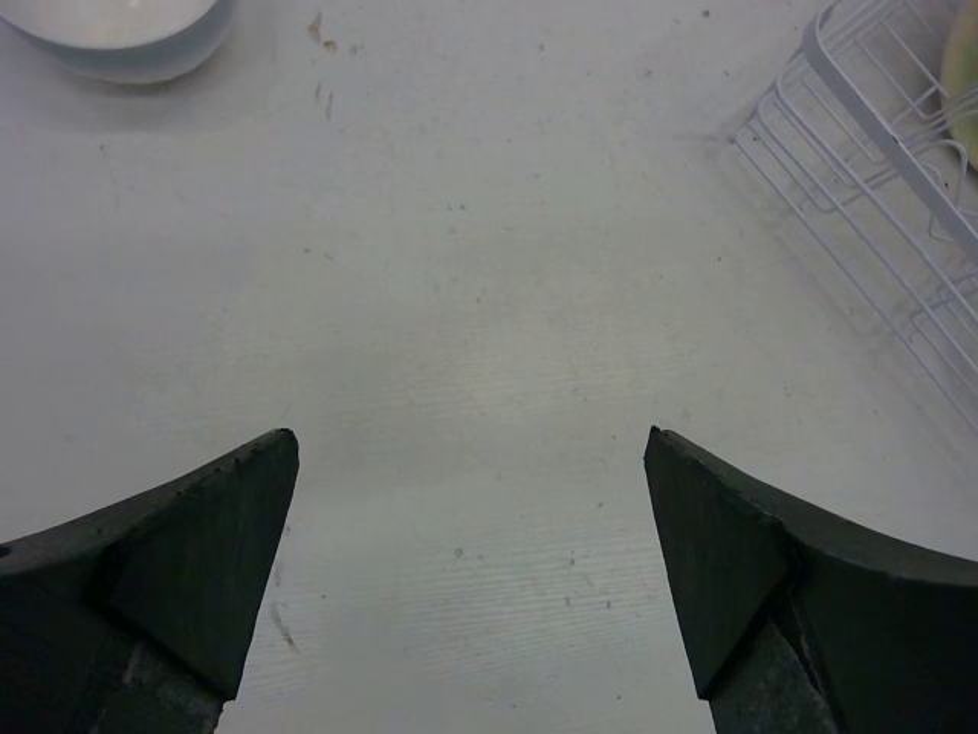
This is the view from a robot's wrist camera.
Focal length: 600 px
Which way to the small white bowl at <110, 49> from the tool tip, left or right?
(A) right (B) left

B

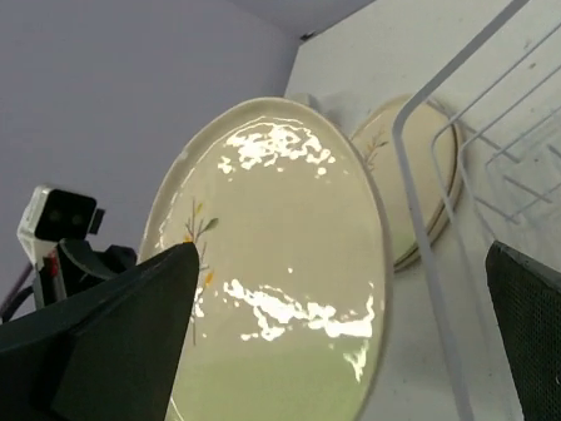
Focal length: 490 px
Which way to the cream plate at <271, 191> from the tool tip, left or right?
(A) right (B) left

B

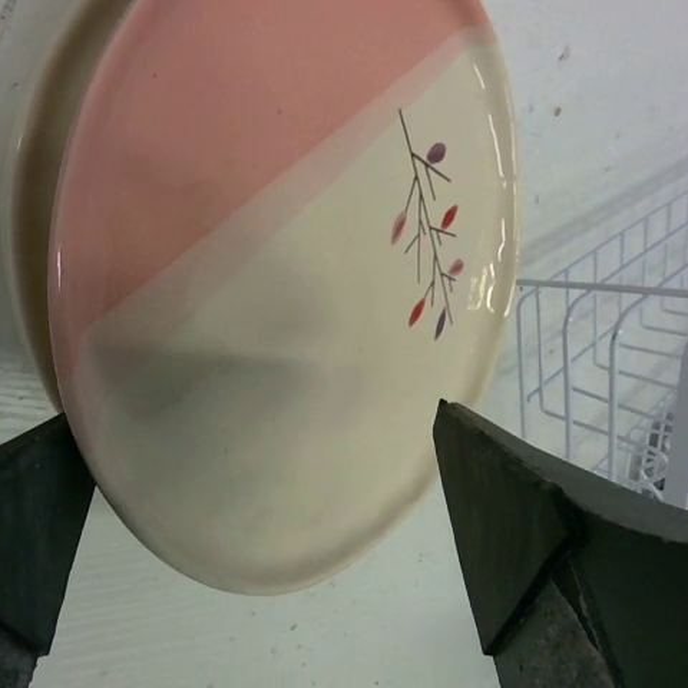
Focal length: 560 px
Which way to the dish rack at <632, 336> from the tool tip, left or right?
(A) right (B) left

A

